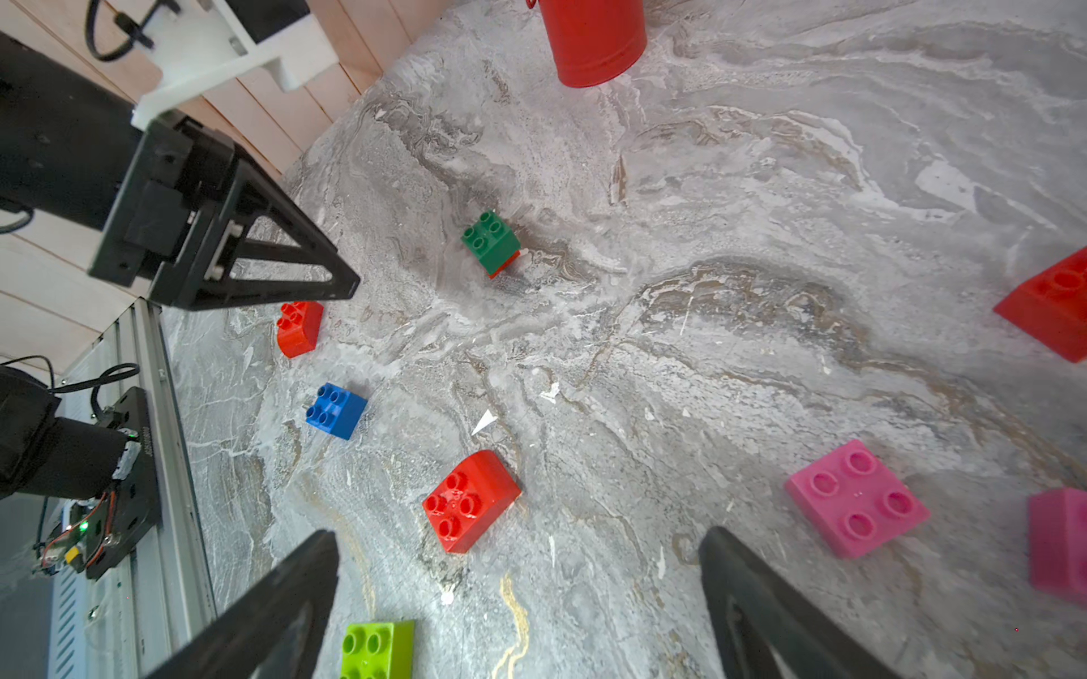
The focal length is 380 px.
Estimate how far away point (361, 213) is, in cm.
45.3
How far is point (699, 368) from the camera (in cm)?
22.0
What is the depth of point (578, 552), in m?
0.202
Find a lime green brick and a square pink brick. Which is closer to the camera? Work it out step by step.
Lime green brick: pixel (379, 644), depth ≈ 19.7 cm
Square pink brick: pixel (847, 491), depth ≈ 15.6 cm
Compare the depths: 15.6 < 19.7
Answer: square pink brick
